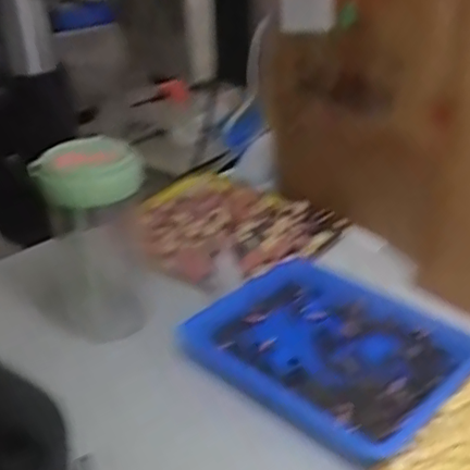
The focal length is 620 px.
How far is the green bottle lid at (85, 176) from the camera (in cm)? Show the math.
Edge pixels: (32, 179), (143, 160)
True size ~ 9.4 cm
Size in the image = sqrt((143 - 32)**2 + (179 - 160)**2) = 113 px
Depth = focal length * true size / size in the image = 620 * 9.4 / 113 = 51.6 cm
